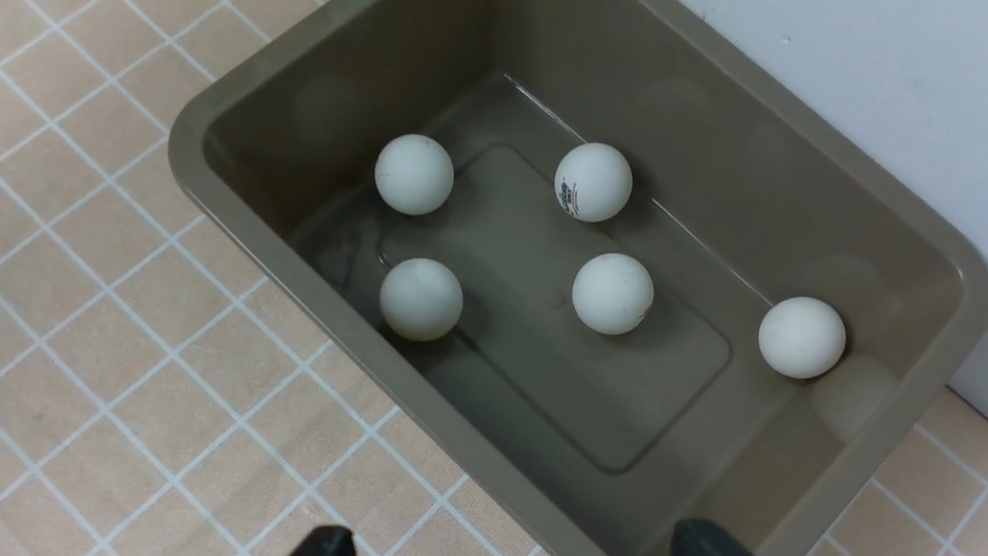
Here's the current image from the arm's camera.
Find the depth of the table tennis ball at [594, 180]. In mm, please. -> Approximately 443 mm.
For a two-finger grasp, how wide is the table tennis ball at [594, 180] (mm)? -> About 40 mm, judging by the image.
